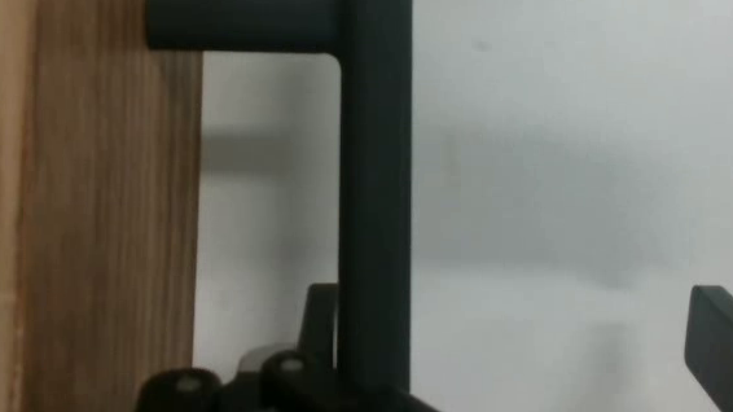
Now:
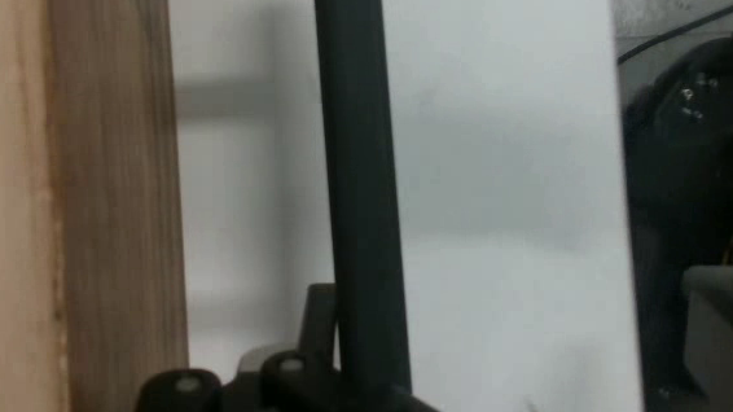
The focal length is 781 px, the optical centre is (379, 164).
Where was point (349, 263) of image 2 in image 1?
moved
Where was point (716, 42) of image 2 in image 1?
out of view
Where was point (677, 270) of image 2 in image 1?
out of view
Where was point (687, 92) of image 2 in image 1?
out of view
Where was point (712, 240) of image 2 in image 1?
out of view
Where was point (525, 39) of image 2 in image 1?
out of view
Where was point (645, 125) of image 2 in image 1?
out of view
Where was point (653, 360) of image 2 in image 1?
out of view
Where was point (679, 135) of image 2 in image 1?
out of view
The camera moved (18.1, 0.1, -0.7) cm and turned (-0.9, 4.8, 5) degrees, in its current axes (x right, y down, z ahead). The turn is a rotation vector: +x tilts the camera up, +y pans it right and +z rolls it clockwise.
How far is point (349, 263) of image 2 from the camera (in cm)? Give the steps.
In image 1: it moved, so can't triangulate
Depth ~ 13.4 cm
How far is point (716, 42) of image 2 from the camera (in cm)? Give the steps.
In image 1: out of view, so can't triangulate
Depth ~ 67.6 cm
